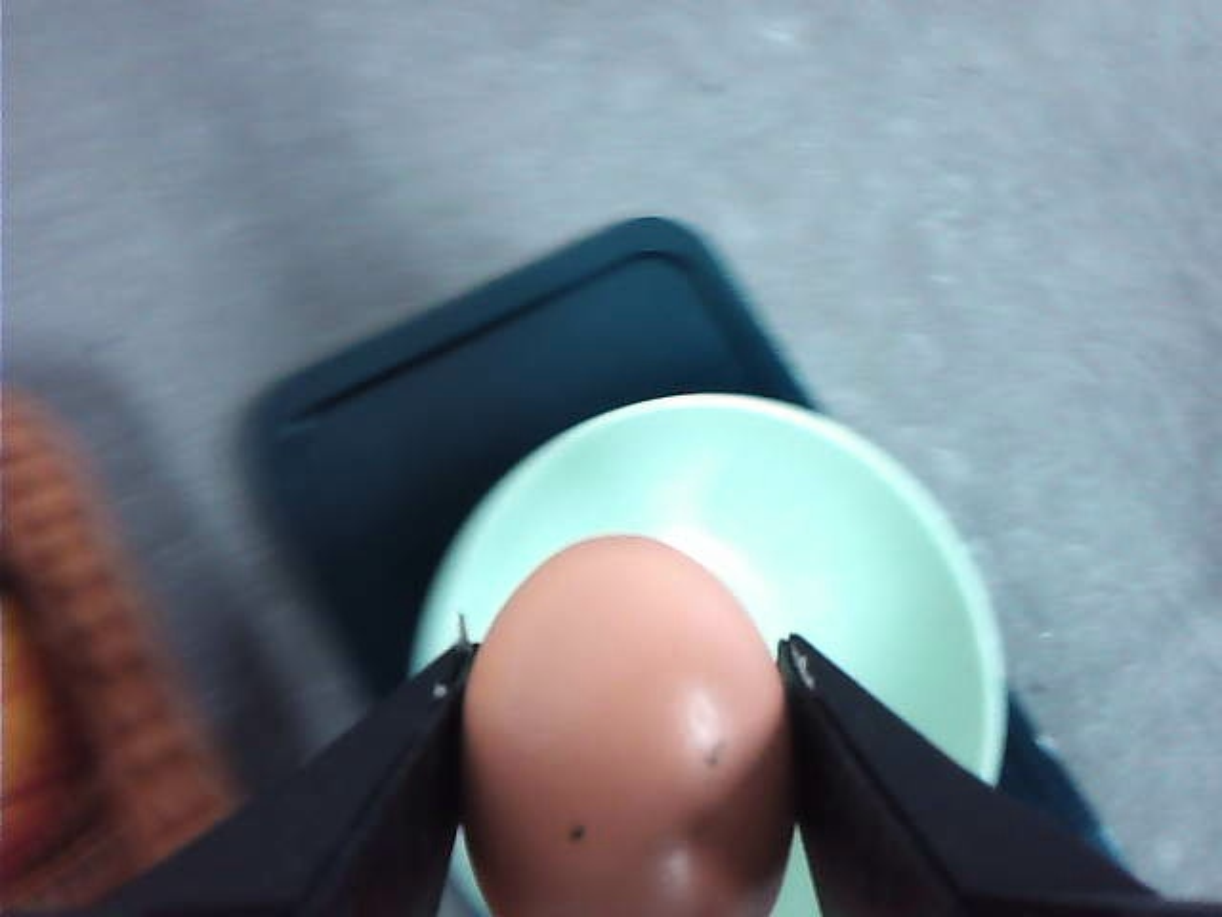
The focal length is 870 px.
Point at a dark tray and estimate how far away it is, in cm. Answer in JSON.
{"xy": [476, 402], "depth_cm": 27.6}
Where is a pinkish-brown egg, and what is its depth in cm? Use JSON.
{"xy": [631, 746], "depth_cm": 9.5}
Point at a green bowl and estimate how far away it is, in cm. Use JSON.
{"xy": [860, 535], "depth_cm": 23.9}
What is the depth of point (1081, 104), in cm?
35.4
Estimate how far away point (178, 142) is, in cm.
29.4
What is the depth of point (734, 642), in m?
0.104
